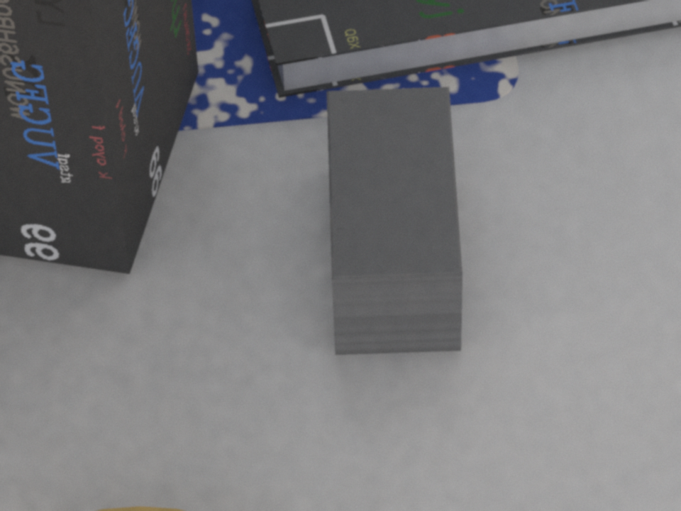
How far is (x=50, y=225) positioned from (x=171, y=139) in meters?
0.051

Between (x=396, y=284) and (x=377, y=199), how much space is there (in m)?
0.025

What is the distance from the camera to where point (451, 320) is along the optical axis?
62.2 centimetres

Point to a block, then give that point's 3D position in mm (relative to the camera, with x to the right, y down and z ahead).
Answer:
(394, 221), at (13, -8, 620)

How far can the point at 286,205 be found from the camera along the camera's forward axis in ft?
2.184

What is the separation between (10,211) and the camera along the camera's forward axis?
2.099ft

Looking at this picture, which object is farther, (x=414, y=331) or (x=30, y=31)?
(x=414, y=331)

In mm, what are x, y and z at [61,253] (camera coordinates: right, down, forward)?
(-73, -1, 649)

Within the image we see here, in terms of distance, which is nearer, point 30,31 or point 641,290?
point 30,31

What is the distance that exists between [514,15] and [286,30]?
0.064 m

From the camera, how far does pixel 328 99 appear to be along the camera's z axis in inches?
25.48

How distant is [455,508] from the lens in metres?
0.602

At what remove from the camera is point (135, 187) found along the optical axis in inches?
25.27

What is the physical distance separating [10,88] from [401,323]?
0.371 feet

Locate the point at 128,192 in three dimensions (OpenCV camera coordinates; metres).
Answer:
(-0.054, -0.016, 0.635)

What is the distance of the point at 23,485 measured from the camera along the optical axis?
609mm

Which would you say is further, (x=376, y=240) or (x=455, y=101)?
(x=455, y=101)

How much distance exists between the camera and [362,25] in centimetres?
68.8
